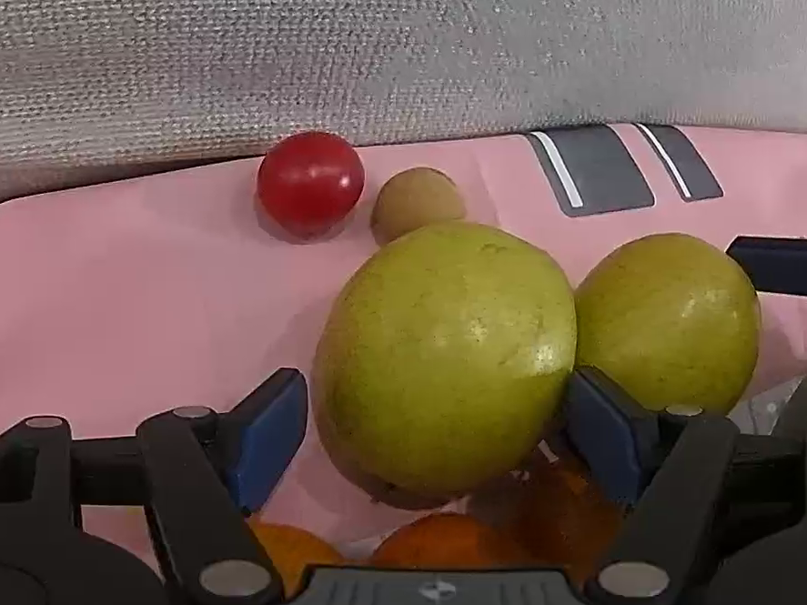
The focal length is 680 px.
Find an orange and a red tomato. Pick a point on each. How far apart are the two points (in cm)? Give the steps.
Orange: pixel (445, 538), depth ≈ 15.2 cm
Red tomato: pixel (308, 181), depth ≈ 19.8 cm
Offset across the image ≈ 9.7 cm
Depth offset = 19.8 - 15.2 = 4.6 cm
Total distance = √(offset across the image² + depth offset²) = √(9.7² + 4.6²) = 10.7 cm
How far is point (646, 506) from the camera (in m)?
0.07
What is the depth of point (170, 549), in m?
0.07
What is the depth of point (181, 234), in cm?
19.5
